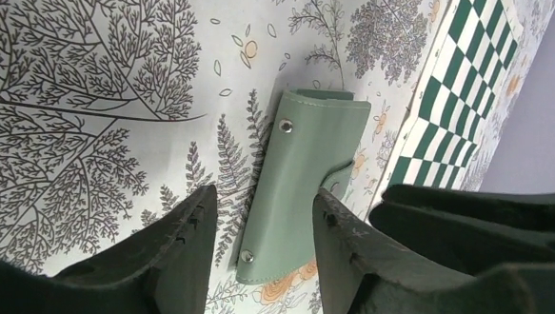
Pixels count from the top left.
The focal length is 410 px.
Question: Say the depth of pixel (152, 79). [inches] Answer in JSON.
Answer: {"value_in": 6}

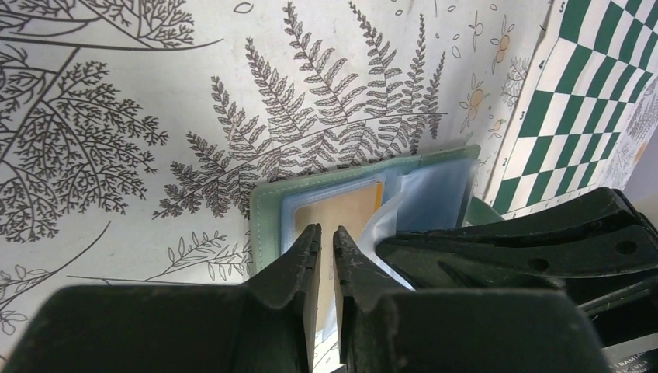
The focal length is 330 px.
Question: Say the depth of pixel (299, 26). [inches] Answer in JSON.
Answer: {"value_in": 5}

